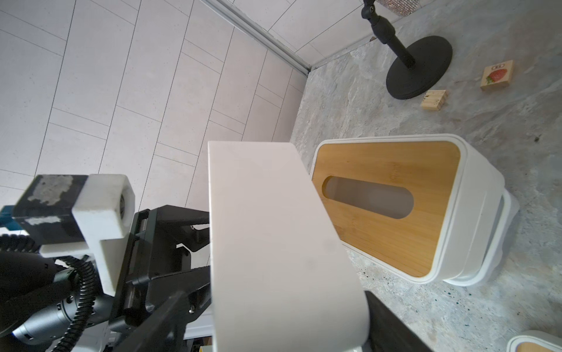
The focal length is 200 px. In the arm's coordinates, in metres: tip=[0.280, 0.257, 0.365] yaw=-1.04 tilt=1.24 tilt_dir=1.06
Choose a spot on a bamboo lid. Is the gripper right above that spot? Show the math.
Bamboo lid: at (395, 195)
Where the gripper would land: (487, 302)
Error right in the image ≈ 0.008 m (as if seen from straight overhead; perspective puts the point's pixel left of the landing spot)
Error up in the image ≈ 0.089 m
Image right, in the arm's axes = (cos(yaw), sin(yaw)) = (cos(-1.04), sin(-1.04)) = (0.506, -0.862)
Image up, in the arm's axes = (-sin(yaw), cos(yaw)) = (0.862, 0.506)
Move = error right × image right + error up × image up = 0.008 × (0.506, -0.862) + 0.089 × (0.862, 0.506) = (0.081, 0.038) m
Target = tip + move = (0.280, 0.257) + (0.081, 0.038) = (0.361, 0.295) m
Length of the move = √(0.081² + 0.038²) = 0.089 m
Lined up (within 0.02 m)? 0.089 ≥ 0.02, so no
